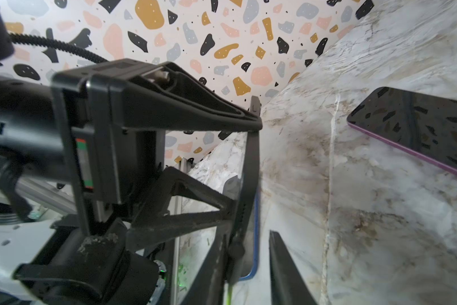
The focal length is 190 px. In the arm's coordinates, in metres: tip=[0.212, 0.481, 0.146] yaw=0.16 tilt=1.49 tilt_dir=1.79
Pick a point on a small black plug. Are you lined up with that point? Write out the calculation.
Small black plug: at (236, 252)
Where the gripper would land, going straight down: (249, 243)
Gap right in the picture ≈ -0.003 m
Gap up in the picture ≈ -0.006 m
Picture right, in the arm's axes = (cos(yaw), sin(yaw)) = (cos(0.16), sin(0.16)) = (0.987, 0.159)
Picture up, in the arm's axes = (-sin(yaw), cos(yaw)) = (-0.159, 0.987)
Move = gap right * picture right + gap up * picture up = -0.003 * (0.987, 0.159) + (-0.006) * (-0.159, 0.987) = (-0.002, -0.006) m
New position = tip + move = (0.212, 0.481) + (-0.002, -0.006) = (0.210, 0.475) m
Length of the move = sqrt((-0.002)^2 + (-0.006)^2) = 0.006 m
Lined up (within 0.02 m)? 0.006 < 0.02, so yes
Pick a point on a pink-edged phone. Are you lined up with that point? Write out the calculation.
Pink-edged phone: at (438, 135)
Where the gripper would land, going straight down: (249, 243)
Gap right in the picture ≈ 0.147 m
Gap up in the picture ≈ 0.106 m
Picture right, in the arm's axes = (cos(yaw), sin(yaw)) = (cos(0.16), sin(0.16)) = (0.987, 0.159)
Picture up, in the arm's axes = (-sin(yaw), cos(yaw)) = (-0.159, 0.987)
Move = gap right * picture right + gap up * picture up = 0.147 * (0.987, 0.159) + 0.106 * (-0.159, 0.987) = (0.128, 0.128) m
New position = tip + move = (0.212, 0.481) + (0.128, 0.128) = (0.340, 0.609) m
Length of the move = sqrt(0.128^2 + 0.128^2) = 0.181 m
Lined up (within 0.02 m)? 0.181 >= 0.02, so no
